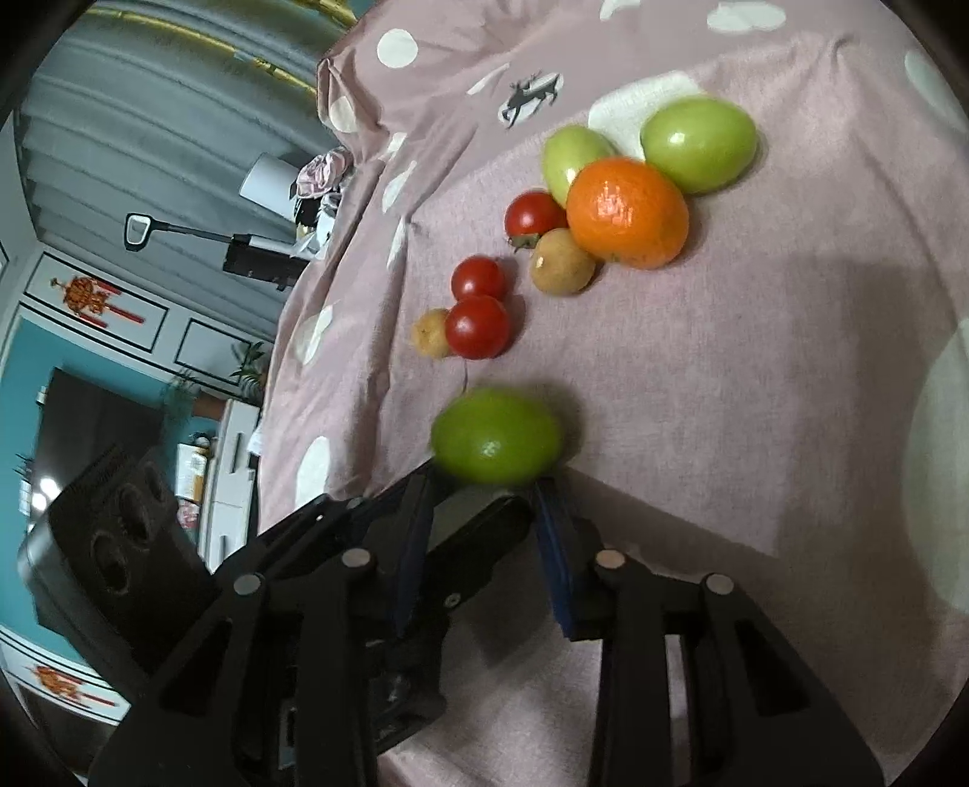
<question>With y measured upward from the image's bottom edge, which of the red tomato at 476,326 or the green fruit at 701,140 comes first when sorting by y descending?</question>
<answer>the green fruit</answer>
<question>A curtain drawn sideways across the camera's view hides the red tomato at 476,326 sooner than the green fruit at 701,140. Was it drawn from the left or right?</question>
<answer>left</answer>
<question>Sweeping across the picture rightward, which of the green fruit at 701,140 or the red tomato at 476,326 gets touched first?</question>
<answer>the red tomato</answer>
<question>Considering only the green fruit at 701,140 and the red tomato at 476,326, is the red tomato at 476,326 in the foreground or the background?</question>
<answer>the background</answer>
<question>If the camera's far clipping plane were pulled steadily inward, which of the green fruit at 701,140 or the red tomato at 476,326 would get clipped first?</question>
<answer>the red tomato</answer>
